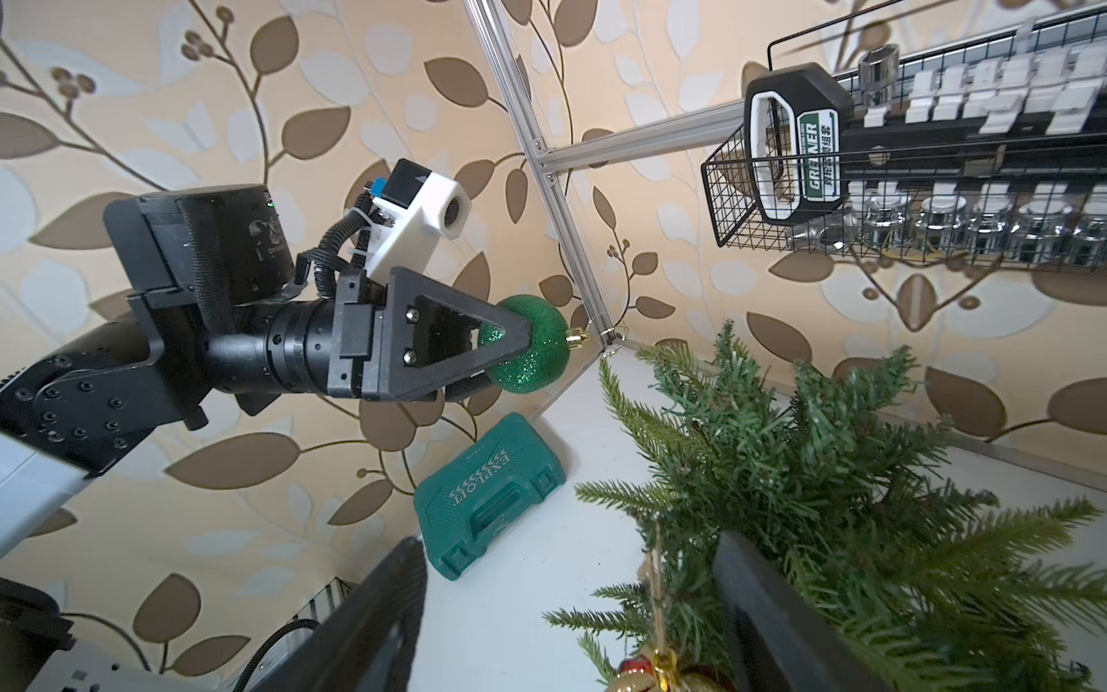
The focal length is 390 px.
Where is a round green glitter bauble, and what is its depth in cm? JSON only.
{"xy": [520, 376], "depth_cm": 21.9}
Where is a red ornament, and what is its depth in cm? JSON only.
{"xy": [640, 664], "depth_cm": 18.6}
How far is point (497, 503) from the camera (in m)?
0.654
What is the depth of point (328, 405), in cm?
66.5
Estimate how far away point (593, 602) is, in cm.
50.9
